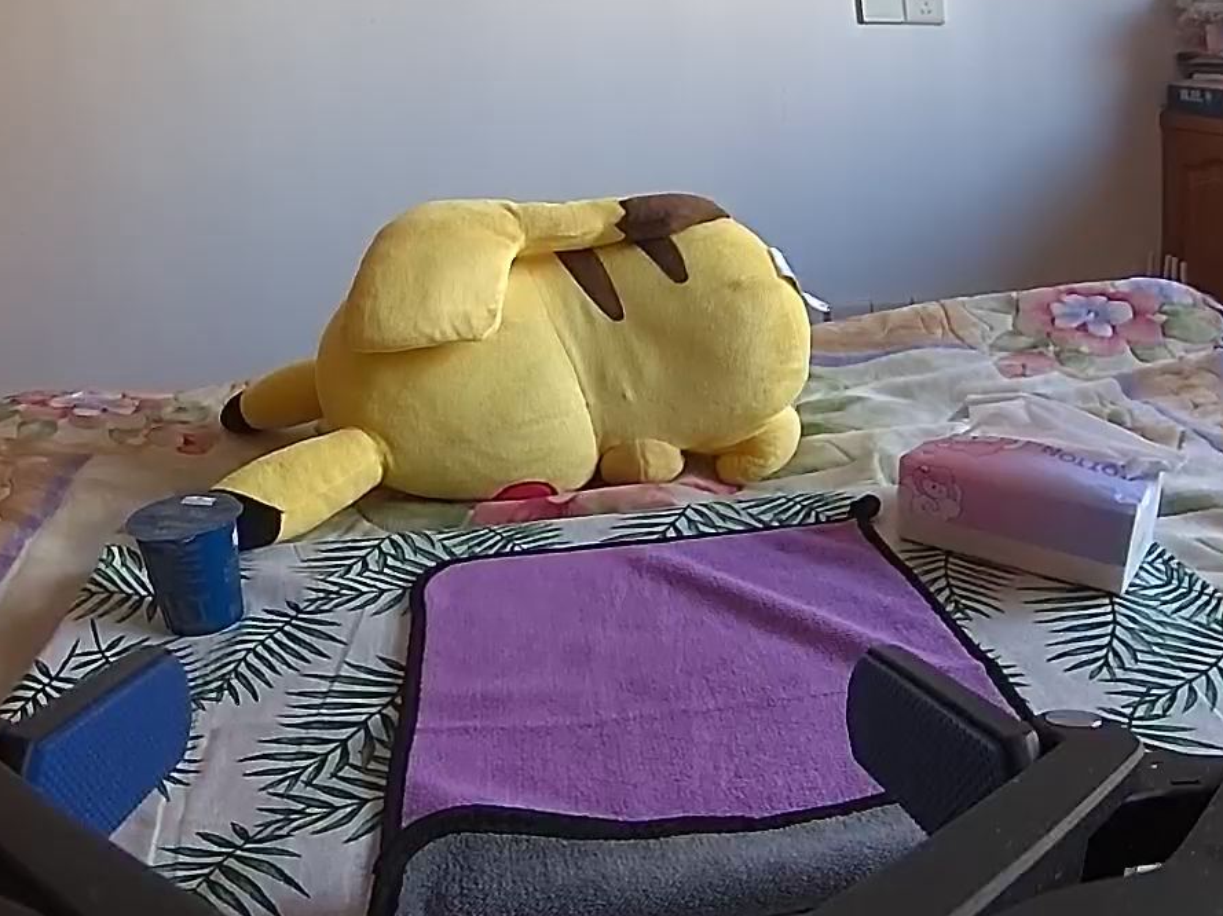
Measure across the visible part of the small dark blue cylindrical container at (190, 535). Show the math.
Real size ≈ 7.7 cm
Edge pixels: (180, 497), (201, 633)
Size in the image = √((201 - 180)² + (633 - 497)²) = 138 px
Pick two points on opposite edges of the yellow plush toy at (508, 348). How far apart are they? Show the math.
Real size ≈ 20.7 cm
Edge pixels: (490, 201), (525, 480)
Size in the image = √((525 - 490)² + (480 - 201)²) = 281 px
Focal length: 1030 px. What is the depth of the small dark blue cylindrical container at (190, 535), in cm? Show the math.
Depth = focal length · real size / size in the image = 1030 · 7.7 / 138 = 57.5 cm
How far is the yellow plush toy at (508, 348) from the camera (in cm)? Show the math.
Depth = focal length · real size / size in the image = 1030 · 20.7 / 281 = 75.9 cm
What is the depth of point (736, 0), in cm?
159.1
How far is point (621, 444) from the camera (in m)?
0.752
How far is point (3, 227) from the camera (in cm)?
166.9
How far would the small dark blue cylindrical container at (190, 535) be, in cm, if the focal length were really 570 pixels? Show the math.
Depth = focal length · real size / size in the image = 570 · 7.7 / 138 = 31.8 cm
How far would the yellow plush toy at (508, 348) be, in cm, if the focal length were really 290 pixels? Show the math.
Depth = focal length · real size / size in the image = 290 · 20.7 / 281 = 21.4 cm
